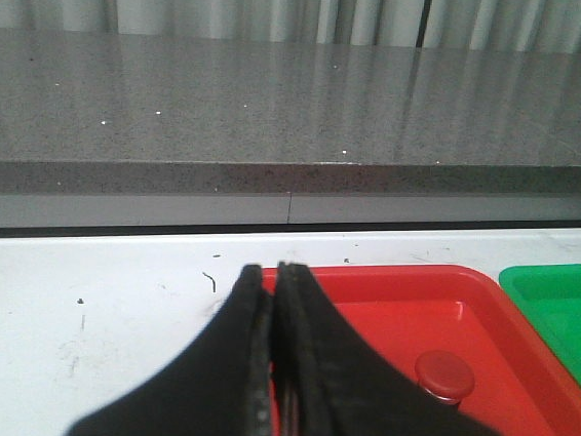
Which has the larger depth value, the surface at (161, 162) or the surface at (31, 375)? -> The surface at (161, 162) is further.
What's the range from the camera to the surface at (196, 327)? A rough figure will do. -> Roughly 0.48 m.
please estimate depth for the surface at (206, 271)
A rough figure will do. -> Its depth is about 0.55 m.
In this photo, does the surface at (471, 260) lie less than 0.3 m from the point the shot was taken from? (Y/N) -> N.
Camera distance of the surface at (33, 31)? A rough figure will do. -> Its depth is about 1.06 m.
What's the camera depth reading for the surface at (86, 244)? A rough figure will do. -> Maybe 0.58 m.
